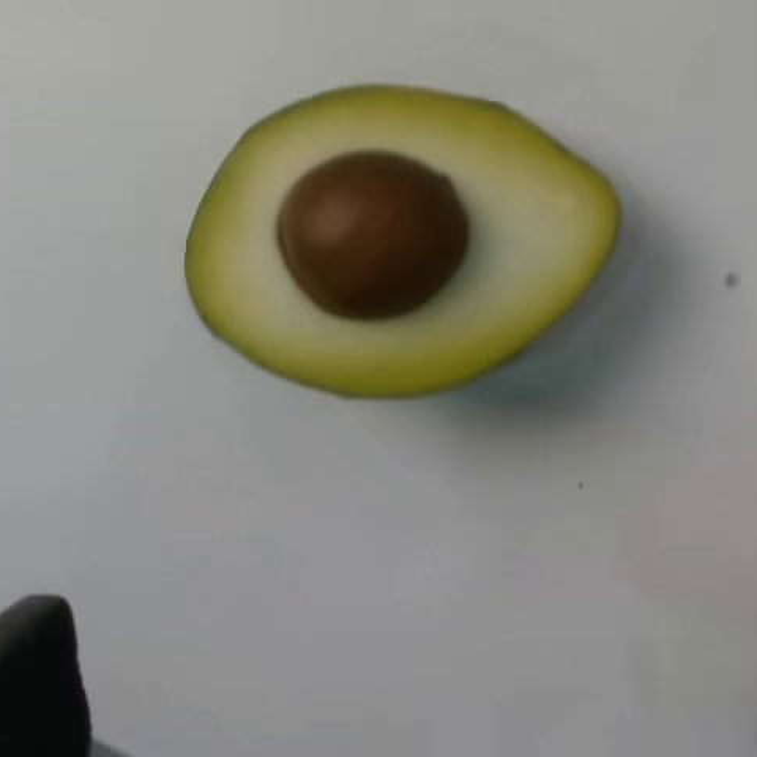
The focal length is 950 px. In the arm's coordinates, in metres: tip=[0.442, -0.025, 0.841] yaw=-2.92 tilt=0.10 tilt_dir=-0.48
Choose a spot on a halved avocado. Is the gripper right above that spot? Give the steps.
Halved avocado: at (399, 237)
Going straight down, the gripper lands at: (462, 407)
Offset right in the image ≈ -0.012 m
Offset up in the image ≈ 0.037 m
Image right, in the arm's axes = (cos(yaw), sin(yaw)) = (cos(-2.92), sin(-2.92)) = (-0.976, -0.220)
Image up, in the arm's axes = (-sin(yaw), cos(yaw)) = (0.220, -0.976)
Move = offset right × image right + offset up × image up = -0.012 × (-0.976, -0.220) + 0.037 × (0.220, -0.976) = (0.020, -0.033) m
Target = tip + move = (0.442, -0.025) + (0.020, -0.033) = (0.462, -0.058) m
Distance to move = √(0.020² + (-0.033)²) = 0.039 m
Lined up (within 0.02 m)? 0.039 ≥ 0.02, so no
